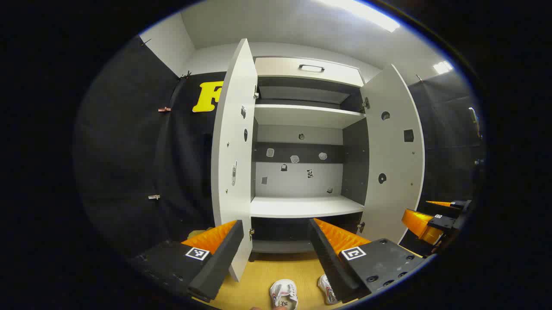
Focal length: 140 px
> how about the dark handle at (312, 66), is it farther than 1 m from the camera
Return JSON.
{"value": false}
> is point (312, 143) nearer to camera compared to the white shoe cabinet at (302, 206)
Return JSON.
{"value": false}
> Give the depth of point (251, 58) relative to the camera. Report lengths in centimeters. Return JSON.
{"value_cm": 31.5}
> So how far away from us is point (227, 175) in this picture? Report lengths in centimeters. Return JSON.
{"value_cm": 24.6}
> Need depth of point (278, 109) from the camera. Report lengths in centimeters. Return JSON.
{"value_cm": 54.1}
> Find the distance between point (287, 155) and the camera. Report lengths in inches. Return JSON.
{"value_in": 29.1}
